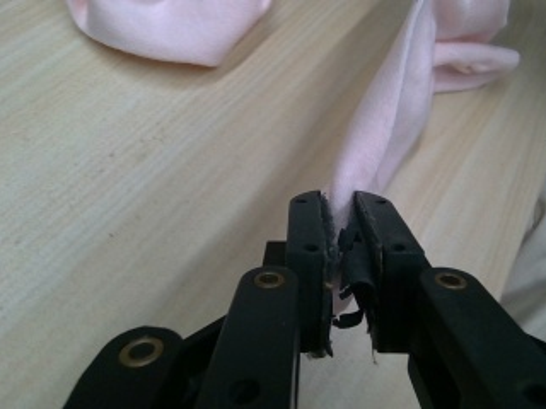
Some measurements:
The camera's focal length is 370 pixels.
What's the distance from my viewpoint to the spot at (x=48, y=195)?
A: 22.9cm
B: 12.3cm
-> B
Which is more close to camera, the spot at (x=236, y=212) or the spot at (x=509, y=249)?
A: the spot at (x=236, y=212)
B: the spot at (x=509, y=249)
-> A
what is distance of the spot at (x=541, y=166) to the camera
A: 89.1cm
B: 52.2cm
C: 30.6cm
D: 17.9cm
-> D
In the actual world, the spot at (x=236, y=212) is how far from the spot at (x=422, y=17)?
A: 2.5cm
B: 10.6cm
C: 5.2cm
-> B
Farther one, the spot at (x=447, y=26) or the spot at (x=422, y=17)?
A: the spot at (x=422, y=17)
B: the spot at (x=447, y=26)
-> B
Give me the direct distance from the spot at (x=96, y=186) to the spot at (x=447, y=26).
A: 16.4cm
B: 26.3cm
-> A
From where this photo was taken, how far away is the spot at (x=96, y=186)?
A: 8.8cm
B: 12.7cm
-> B
